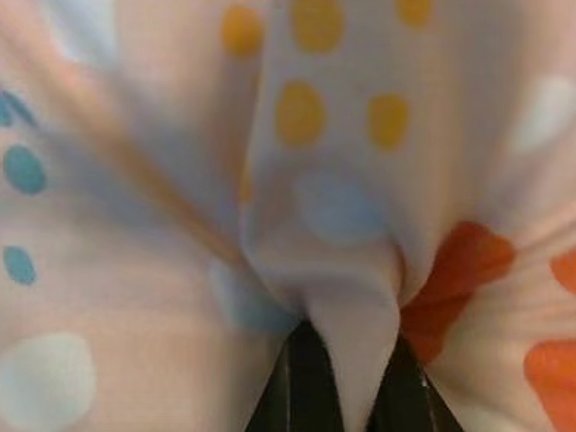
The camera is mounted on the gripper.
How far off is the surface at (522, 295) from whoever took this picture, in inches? ~3.9 inches
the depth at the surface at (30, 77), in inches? ~3.5 inches
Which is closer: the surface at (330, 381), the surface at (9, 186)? The surface at (330, 381)
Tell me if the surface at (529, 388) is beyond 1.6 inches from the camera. Yes
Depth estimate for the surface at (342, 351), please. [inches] ~3.1 inches
